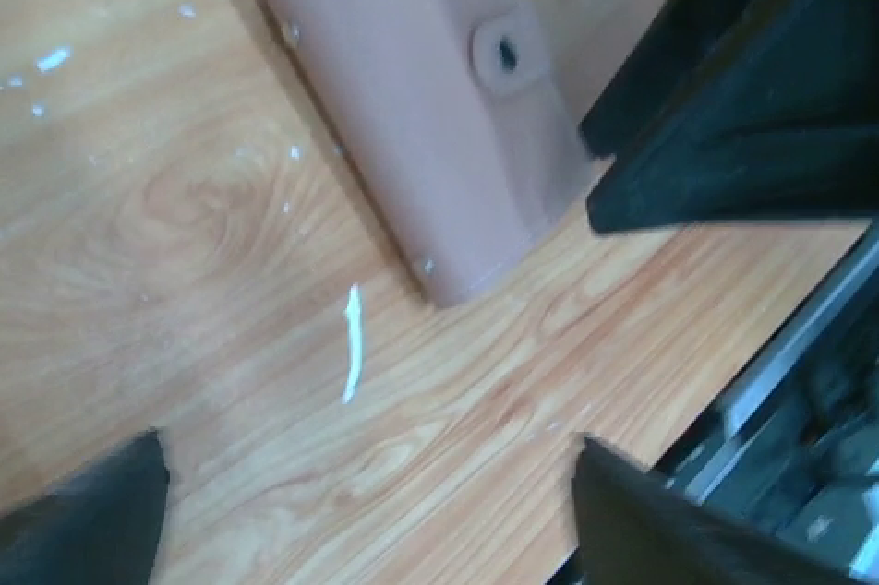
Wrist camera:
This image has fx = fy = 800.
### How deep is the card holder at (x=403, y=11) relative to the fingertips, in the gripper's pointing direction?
13.0 cm

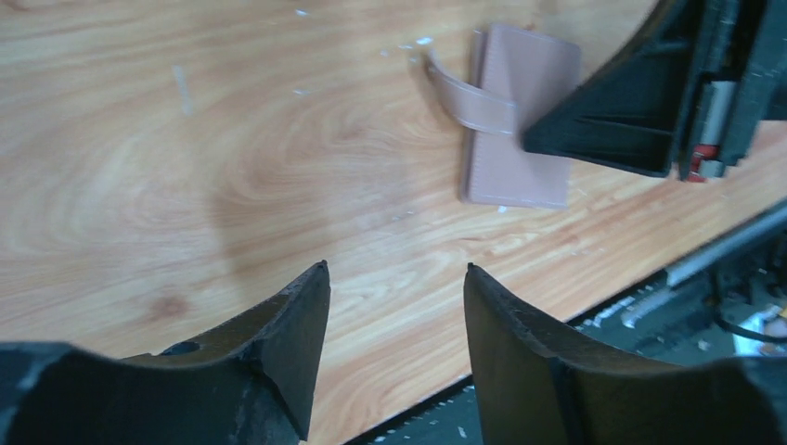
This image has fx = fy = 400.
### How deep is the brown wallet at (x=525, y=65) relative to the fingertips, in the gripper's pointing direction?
14.9 cm

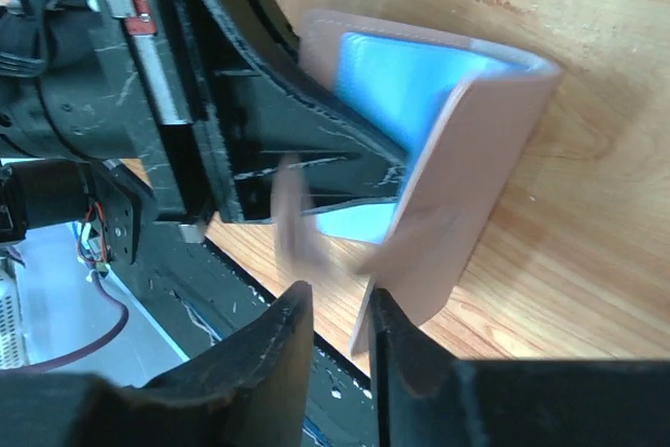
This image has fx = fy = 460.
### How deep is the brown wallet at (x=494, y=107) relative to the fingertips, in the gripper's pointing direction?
4.1 cm

